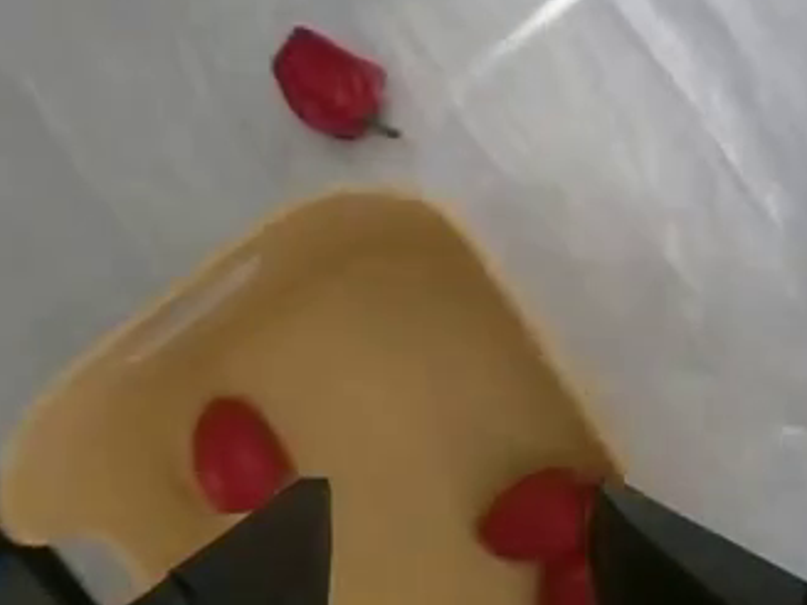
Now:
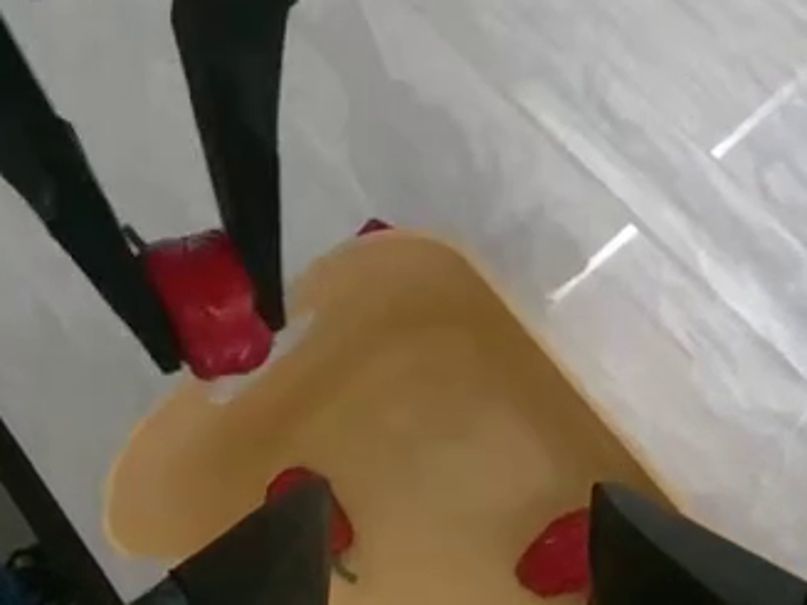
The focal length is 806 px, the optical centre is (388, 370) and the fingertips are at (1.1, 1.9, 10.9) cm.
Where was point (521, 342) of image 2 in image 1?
[481, 283]
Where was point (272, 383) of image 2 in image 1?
[204, 320]
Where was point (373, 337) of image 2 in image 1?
[319, 261]
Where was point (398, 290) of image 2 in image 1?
[352, 231]
